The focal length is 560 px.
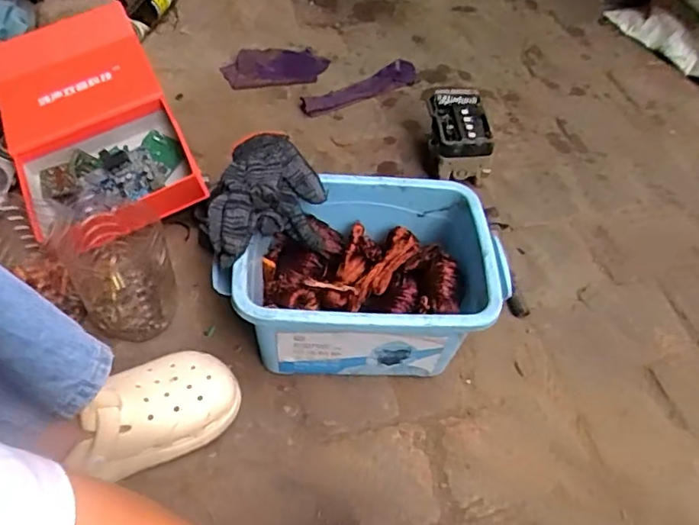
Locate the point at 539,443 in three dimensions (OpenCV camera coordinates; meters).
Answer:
(0.211, 0.201, 0.624)

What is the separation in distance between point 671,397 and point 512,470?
0.723 ft

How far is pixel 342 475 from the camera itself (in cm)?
59.3

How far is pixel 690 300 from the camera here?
73.4 cm

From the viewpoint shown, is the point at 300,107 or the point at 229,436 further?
the point at 300,107

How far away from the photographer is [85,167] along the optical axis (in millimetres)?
723

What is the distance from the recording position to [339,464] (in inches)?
23.61

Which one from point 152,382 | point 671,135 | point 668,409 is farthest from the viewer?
point 671,135

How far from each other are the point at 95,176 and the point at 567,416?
646 mm

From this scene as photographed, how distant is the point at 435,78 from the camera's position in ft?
3.262

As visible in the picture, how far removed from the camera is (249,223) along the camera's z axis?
22.44 inches

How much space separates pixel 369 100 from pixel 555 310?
480mm

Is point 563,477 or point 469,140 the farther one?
point 469,140

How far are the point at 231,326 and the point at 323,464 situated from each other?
21.0 cm

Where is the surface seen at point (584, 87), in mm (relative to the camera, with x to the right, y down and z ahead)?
(407, -302, 972)

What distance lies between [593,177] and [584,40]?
0.325 m

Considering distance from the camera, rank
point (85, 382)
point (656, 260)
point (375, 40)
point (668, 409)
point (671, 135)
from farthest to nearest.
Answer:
point (375, 40) → point (671, 135) → point (656, 260) → point (668, 409) → point (85, 382)

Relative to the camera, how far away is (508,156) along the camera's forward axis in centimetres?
88.6

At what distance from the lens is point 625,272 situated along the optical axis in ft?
2.485

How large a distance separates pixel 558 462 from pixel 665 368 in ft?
0.626

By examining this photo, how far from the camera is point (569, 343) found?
0.701 meters

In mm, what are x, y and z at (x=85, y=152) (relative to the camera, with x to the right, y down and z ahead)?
(-355, -148, 755)

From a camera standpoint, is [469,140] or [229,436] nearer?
[229,436]
